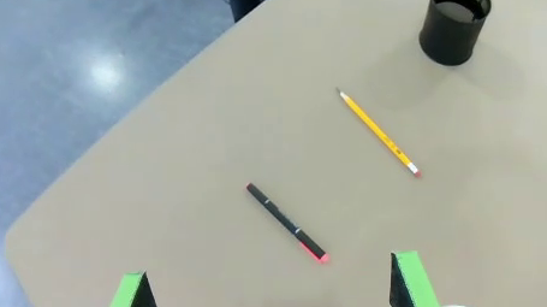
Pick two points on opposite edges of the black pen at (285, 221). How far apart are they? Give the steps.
True size ≈ 13.6 cm
Edge pixels: (247, 185), (327, 261)
Apparent size = √((327 − 247)² + (261 − 185)²) = 110 px
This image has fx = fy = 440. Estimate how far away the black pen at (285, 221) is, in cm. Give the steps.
Distance from the camera = focal length × true size / apparent size = 440 × 13.6 / 110 = 54.4 cm
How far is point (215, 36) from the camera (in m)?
1.801
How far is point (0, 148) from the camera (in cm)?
176.1
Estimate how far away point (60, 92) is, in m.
1.820
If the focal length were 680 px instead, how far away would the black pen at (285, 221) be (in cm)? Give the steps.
Distance from the camera = focal length × true size / apparent size = 680 × 13.6 / 110 = 84.1 cm
